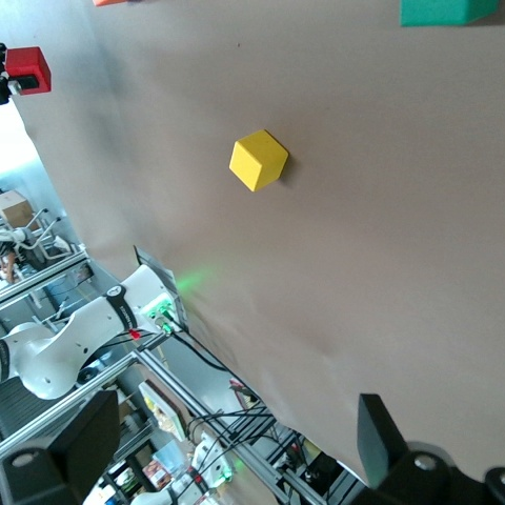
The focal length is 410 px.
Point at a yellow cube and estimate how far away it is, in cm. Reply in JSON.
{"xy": [259, 157], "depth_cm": 49.4}
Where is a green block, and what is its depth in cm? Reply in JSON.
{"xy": [412, 16], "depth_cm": 28.2}
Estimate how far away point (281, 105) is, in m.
0.48
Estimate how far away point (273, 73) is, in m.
0.47
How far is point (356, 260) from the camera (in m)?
0.52
